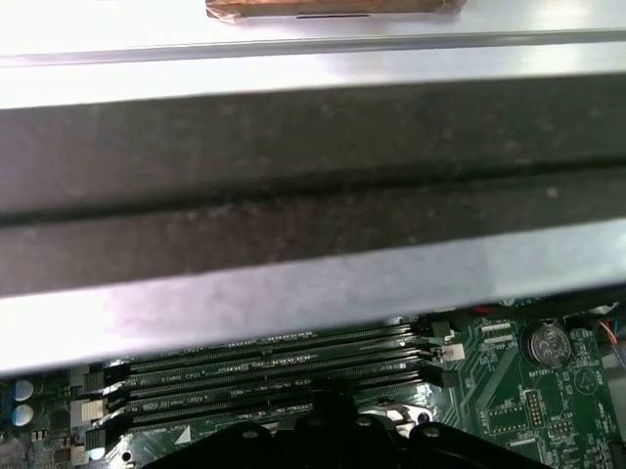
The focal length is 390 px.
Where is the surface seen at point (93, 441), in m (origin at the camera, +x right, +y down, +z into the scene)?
(-0.079, 0.073, 0.138)

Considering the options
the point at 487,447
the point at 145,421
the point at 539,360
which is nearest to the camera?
the point at 487,447

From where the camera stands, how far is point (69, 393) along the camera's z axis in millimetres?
156

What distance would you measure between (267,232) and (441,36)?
0.850ft

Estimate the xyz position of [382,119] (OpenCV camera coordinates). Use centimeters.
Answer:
(0.5, -0.9, 3.0)

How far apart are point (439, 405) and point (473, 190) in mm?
168

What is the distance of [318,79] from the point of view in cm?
22.6

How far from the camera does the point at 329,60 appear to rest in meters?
0.228

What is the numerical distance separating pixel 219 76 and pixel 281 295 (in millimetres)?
219

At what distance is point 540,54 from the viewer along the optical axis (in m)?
0.247

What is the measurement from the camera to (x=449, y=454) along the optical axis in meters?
0.083

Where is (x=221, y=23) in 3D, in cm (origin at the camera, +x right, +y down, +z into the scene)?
(-5.3, -12.4, 22.1)

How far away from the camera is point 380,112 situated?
30mm

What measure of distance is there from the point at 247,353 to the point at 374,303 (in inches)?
5.83

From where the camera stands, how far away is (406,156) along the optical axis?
0.030 metres

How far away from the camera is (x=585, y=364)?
18.6cm

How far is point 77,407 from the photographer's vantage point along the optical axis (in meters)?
0.150

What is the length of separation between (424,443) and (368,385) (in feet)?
0.269

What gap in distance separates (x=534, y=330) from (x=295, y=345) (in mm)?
112

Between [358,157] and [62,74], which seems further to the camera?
[62,74]

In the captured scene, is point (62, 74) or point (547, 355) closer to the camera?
point (547, 355)

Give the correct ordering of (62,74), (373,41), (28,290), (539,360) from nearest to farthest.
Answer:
(28,290) → (539,360) → (62,74) → (373,41)

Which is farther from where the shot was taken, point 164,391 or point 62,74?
point 62,74
